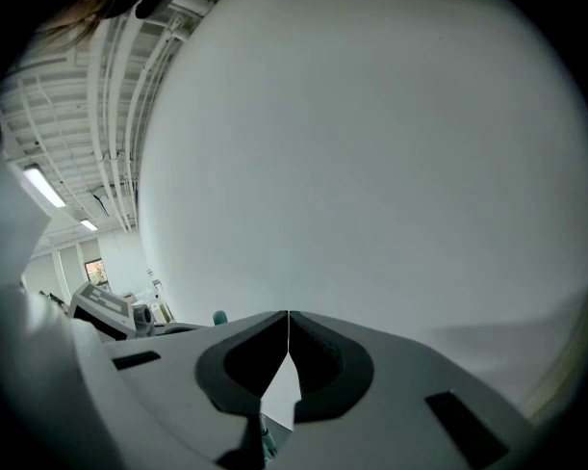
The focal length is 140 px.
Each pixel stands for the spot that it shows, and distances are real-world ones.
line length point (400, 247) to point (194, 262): 46.9 centimeters.
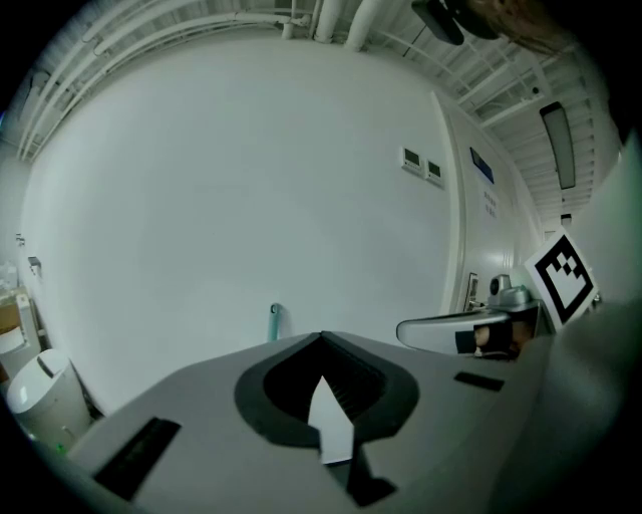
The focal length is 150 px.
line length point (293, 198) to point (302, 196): 2.3 centimeters.
